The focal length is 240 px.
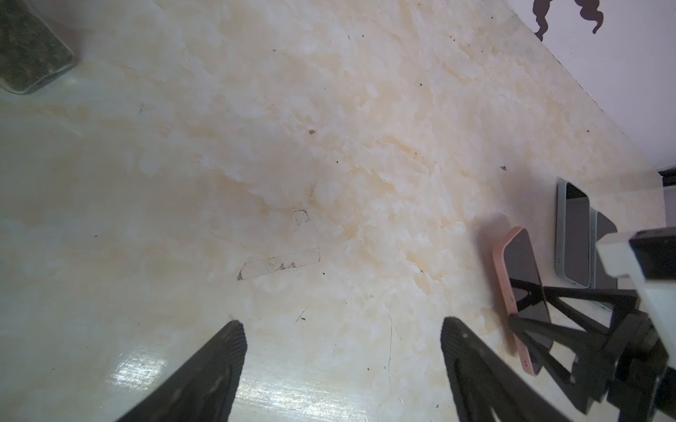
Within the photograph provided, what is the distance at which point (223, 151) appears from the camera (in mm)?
194

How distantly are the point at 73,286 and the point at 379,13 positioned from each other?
366mm

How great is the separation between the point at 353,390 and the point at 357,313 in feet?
0.194

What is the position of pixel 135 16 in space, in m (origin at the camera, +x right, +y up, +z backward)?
(-0.161, 0.134, -0.183)

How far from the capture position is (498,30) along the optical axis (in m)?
0.389

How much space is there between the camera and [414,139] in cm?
27.9

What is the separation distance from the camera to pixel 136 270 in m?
0.161

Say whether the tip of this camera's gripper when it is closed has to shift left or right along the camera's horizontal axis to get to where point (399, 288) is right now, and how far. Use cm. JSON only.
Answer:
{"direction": "right", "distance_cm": 5.9}

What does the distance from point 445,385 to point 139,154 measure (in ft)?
1.116

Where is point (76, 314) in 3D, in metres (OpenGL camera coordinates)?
(-0.165, -0.066, -0.146)

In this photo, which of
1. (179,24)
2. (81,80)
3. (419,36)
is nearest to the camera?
(81,80)

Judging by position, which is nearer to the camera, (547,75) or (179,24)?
(179,24)

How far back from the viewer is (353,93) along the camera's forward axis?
254mm

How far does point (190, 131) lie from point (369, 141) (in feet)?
0.537

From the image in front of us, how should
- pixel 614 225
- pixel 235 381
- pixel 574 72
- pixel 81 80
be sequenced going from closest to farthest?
1. pixel 235 381
2. pixel 81 80
3. pixel 614 225
4. pixel 574 72

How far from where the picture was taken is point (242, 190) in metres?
0.195

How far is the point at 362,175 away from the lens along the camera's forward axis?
0.799 feet

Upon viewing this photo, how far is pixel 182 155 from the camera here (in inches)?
7.15

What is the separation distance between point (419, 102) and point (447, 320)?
0.260m

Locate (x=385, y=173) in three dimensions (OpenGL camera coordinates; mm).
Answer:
(47, 28, -255)

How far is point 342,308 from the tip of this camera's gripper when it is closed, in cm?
12.7

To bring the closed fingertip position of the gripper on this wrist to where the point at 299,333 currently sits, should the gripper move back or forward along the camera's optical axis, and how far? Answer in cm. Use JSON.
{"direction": "forward", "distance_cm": 10.2}

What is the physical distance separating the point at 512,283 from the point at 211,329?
307 millimetres

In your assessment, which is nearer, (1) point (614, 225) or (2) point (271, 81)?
(2) point (271, 81)

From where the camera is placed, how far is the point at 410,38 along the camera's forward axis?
30.2 centimetres

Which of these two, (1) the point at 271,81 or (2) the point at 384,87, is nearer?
(1) the point at 271,81

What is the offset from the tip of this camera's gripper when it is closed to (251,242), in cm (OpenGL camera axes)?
(-7.3, 2.0, -9.8)
